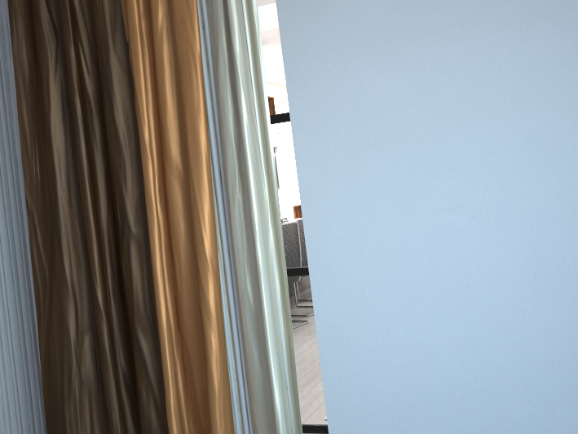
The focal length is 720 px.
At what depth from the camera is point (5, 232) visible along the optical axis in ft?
8.29

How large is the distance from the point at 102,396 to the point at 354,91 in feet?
4.04

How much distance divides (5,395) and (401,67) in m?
1.77

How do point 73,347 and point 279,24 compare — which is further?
point 73,347

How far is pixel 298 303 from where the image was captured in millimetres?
2426

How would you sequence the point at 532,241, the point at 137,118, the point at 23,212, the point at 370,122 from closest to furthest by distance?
the point at 532,241 → the point at 370,122 → the point at 137,118 → the point at 23,212

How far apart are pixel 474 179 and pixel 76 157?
3.94ft

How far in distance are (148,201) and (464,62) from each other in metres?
1.00

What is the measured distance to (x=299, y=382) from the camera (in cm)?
245

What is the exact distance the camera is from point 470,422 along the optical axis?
2028mm

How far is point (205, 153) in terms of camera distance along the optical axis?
213 cm

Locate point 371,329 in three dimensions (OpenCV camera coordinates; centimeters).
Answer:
(24, 32, 211)

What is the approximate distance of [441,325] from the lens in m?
2.03

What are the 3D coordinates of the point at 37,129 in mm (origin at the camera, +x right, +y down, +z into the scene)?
(-800, -279, 2291)

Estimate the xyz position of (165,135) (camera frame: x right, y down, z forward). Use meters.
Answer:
(-0.38, -0.25, 2.19)

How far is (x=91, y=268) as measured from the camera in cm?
224

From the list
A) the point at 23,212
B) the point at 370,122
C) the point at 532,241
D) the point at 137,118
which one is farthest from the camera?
the point at 23,212

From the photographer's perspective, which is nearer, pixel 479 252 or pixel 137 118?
pixel 479 252

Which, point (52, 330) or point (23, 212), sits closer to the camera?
point (52, 330)

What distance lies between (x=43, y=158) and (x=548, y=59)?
1.53 metres

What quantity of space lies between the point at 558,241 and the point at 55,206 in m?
1.49

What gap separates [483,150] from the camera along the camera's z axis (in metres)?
1.95

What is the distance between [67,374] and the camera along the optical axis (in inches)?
89.6
